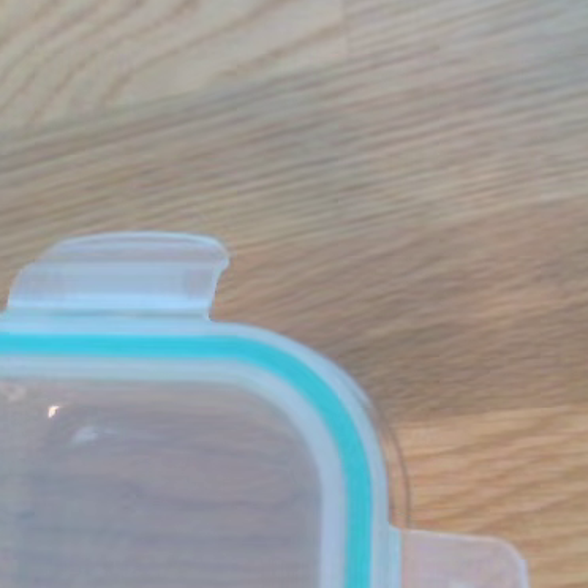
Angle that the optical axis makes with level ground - 76 deg
